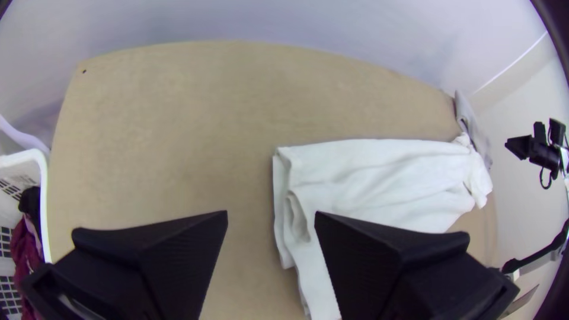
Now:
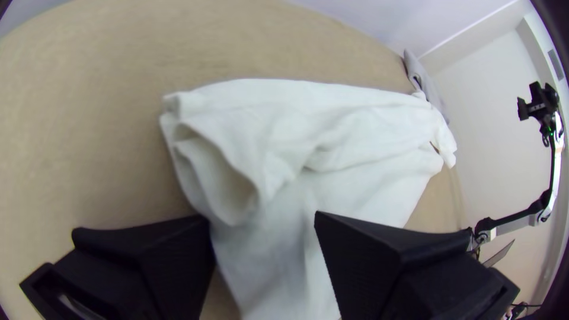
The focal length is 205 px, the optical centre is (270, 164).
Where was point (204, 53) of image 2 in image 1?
[297, 118]
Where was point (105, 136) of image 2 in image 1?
[237, 169]
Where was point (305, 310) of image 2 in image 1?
hidden
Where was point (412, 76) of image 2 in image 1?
[460, 119]
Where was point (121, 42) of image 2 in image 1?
[239, 102]
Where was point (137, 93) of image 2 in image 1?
[256, 144]
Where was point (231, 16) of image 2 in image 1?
[312, 83]
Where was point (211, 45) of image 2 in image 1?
[301, 111]
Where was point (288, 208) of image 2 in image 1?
hidden
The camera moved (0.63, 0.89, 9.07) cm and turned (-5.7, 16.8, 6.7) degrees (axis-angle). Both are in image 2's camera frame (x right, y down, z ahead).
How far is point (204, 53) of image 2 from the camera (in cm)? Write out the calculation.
In image 1: (297, 118)
Lens distortion: too large to triangulate
Depth ~ 13.4 cm
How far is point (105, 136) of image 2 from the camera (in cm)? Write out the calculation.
In image 1: (237, 169)
Lens distortion: too large to triangulate
Depth ~ 8.7 cm
